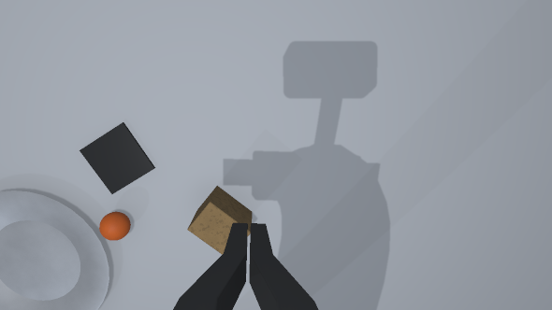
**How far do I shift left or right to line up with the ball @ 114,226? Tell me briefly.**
18.3cm to the left, approximately.

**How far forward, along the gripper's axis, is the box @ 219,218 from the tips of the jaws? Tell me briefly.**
About 18.4cm, forward only.

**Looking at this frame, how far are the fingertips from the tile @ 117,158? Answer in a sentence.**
The tile @ 117,158 is 31.3cm away.

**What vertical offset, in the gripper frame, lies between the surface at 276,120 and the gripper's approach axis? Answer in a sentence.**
The surface at 276,120 is 2.8cm up.

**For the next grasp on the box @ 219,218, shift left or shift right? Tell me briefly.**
Hmm, left.

